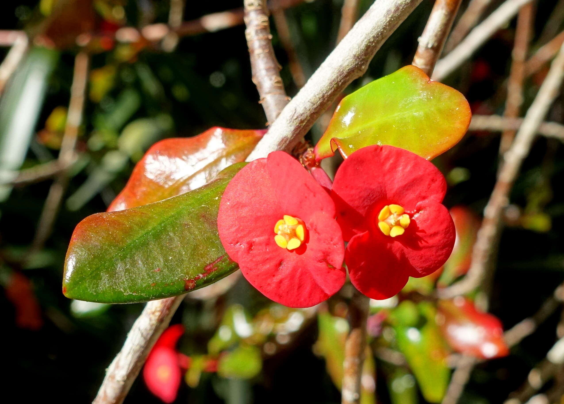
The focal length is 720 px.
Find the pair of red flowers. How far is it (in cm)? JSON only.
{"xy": [312, 235], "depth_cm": 12.3}
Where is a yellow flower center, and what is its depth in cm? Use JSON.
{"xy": [393, 220], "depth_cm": 12.5}
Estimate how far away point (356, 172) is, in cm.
11.9
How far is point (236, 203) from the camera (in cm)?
12.3
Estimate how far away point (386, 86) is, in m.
0.131
